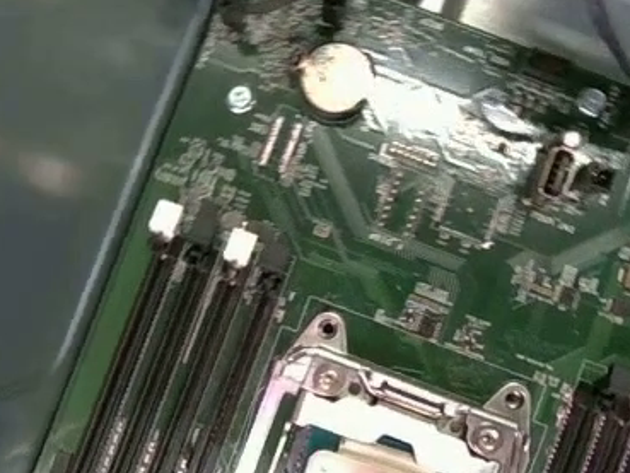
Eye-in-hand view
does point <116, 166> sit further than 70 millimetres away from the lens Yes
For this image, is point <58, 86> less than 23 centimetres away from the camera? Yes
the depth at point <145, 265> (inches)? Close to 7.5 inches.
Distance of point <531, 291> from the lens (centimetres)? It's roughly 19.2 centimetres from the lens.
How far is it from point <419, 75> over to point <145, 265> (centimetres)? I get 9.5 centimetres.
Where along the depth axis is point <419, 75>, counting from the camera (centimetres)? Its depth is about 19.7 centimetres.
